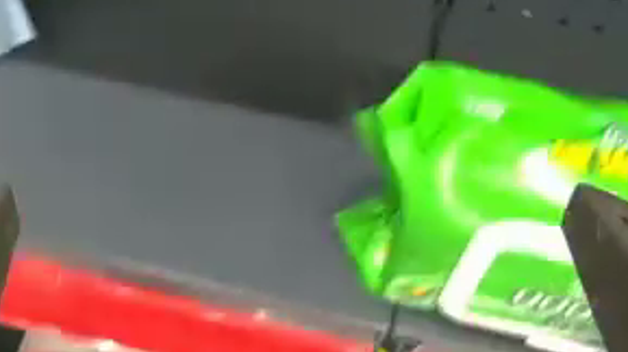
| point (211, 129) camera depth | 41 centimetres. |
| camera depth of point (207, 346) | 33 centimetres. |
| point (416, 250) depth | 29 centimetres. |
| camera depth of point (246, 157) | 40 centimetres. |
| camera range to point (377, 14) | 52 centimetres. |
